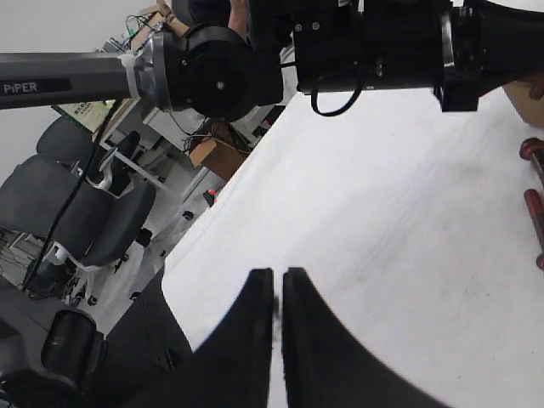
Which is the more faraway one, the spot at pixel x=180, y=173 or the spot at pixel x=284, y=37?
the spot at pixel x=180, y=173
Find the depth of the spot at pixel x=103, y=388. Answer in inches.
17 in
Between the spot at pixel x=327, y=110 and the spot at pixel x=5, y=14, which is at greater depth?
the spot at pixel x=5, y=14
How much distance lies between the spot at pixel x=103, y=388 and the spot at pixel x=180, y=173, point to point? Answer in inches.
121 in
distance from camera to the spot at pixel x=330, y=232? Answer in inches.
18 in
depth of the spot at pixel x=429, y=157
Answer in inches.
16 in
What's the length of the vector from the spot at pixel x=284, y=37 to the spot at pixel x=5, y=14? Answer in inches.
140 in
